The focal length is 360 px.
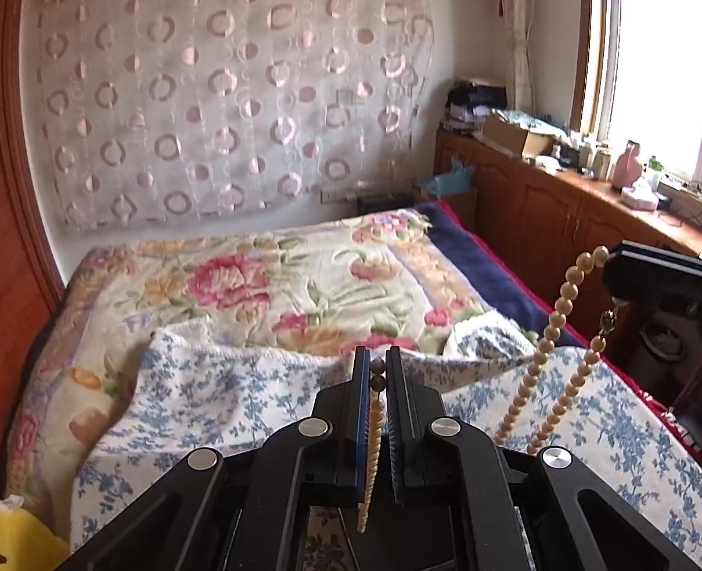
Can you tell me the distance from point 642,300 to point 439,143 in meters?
2.234

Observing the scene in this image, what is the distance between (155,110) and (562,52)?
2.212 m

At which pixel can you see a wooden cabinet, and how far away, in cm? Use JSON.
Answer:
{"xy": [565, 216], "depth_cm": 132.4}

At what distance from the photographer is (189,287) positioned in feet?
3.443

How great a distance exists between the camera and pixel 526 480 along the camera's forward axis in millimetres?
64

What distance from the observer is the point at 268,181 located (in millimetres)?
1934

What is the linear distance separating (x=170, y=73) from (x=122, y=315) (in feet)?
4.241

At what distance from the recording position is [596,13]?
111.2cm

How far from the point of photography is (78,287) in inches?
37.25

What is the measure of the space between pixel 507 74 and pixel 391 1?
808 mm

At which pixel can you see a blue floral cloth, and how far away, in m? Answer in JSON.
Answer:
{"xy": [611, 431], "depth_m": 0.318}

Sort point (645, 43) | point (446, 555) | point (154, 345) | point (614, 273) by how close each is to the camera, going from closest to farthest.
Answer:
1. point (614, 273)
2. point (446, 555)
3. point (154, 345)
4. point (645, 43)

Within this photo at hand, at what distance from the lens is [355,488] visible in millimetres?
68

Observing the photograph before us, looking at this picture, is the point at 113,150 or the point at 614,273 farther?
the point at 113,150

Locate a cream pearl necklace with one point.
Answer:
[547, 333]

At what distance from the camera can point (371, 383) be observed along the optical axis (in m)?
0.109

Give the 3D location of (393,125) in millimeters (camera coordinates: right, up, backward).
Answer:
(243, 939, -1945)

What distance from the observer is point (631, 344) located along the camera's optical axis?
4.131 ft

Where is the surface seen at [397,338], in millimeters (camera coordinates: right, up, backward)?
(113, -131, -869)

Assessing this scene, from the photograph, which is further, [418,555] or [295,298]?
[295,298]

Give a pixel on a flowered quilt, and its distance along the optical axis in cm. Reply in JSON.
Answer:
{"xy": [292, 275], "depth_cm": 111.5}
